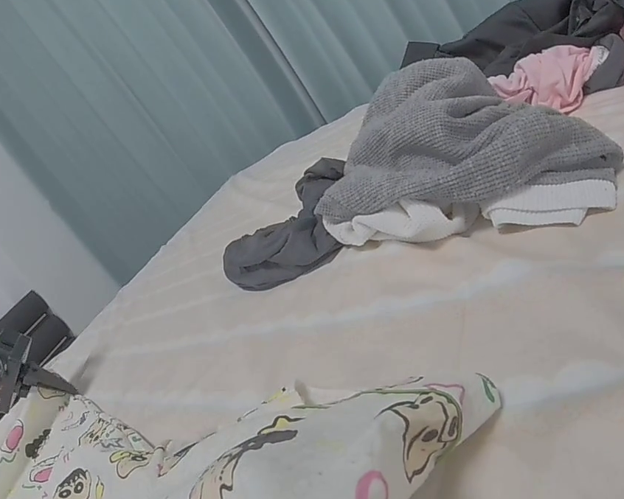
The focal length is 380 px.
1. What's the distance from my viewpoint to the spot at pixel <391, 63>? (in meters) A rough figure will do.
1.3 m.
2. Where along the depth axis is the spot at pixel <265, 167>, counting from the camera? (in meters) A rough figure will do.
1.1 m.
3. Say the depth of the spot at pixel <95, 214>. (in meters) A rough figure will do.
2.0 m.
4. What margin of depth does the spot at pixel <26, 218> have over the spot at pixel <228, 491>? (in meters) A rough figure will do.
1.8 m.
